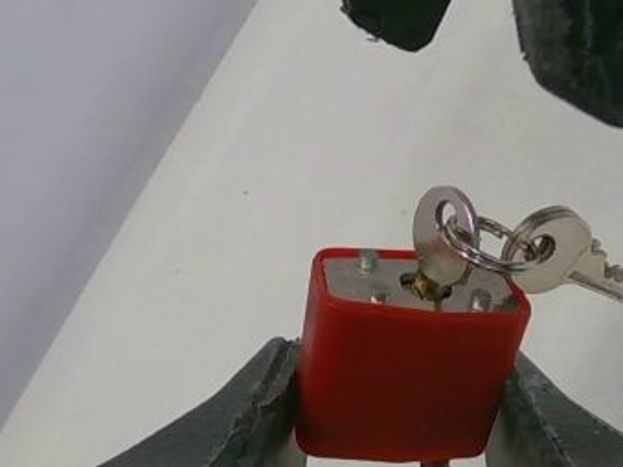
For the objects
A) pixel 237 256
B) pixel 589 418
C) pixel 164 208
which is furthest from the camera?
pixel 164 208

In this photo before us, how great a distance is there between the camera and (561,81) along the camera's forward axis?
2.48 inches

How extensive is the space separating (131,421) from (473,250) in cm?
40.8

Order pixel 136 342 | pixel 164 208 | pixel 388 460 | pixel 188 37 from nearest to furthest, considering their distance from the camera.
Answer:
pixel 388 460
pixel 136 342
pixel 164 208
pixel 188 37

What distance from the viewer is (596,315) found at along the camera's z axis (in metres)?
0.27

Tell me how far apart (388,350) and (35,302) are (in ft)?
1.87

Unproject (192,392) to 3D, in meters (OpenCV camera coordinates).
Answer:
(-0.071, 0.096, 0.440)

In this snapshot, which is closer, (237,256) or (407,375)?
(407,375)

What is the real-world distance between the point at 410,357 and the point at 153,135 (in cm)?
56.7

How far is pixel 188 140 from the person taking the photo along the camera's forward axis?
0.60 m

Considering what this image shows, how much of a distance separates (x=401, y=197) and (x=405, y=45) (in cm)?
27.3

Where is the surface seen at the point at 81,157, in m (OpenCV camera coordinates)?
(-0.186, -0.061, 0.618)

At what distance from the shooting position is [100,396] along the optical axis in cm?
51.4

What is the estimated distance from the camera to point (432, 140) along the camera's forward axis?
0.39 m

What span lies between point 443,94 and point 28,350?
422 mm

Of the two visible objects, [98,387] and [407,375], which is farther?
[98,387]

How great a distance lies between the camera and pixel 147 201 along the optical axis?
0.60 meters

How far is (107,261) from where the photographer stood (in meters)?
0.60

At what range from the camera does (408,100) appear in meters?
0.42

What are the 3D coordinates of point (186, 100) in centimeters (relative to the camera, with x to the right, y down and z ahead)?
(-10.7, -11.5, 65.0)

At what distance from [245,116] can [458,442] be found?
1.510ft

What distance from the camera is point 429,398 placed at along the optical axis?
0.363ft

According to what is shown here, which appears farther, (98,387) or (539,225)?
(98,387)
